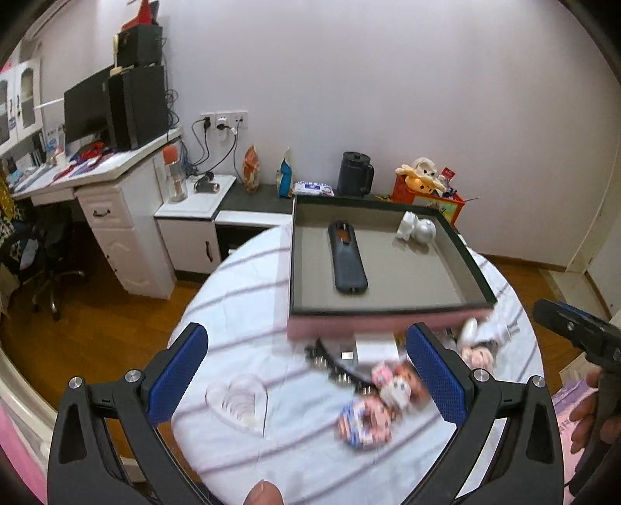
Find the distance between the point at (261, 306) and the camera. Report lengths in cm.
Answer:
29.0 centimeters.
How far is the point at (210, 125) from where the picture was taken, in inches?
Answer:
39.0 inches.
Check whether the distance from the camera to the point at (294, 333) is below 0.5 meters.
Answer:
Yes.
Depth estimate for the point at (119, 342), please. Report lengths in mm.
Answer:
861 millimeters.
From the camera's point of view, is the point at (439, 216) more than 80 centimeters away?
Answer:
No.
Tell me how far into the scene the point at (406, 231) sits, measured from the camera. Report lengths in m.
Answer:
0.385 meters.
